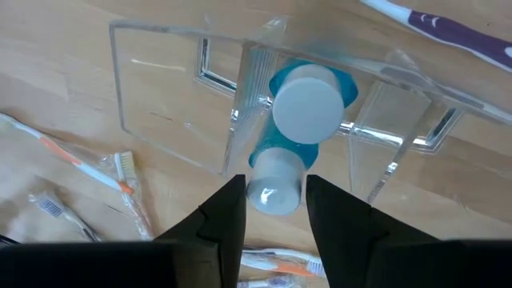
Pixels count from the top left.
Prompt: In the image, should the teal tube at (x=275, y=152) move up or down to reach the toothbrushing station at (x=164, y=95)?
Response: up

Prompt: Look at the toothbrushing station at (x=164, y=95): is the teal tube at (x=275, y=152) to its left or its right in the photo?
Response: right

Prompt: What is the depth of the teal tube at (x=275, y=152) relative to the toothbrushing station at (x=164, y=95), as seen from the camera: closer or farther?
Response: closer

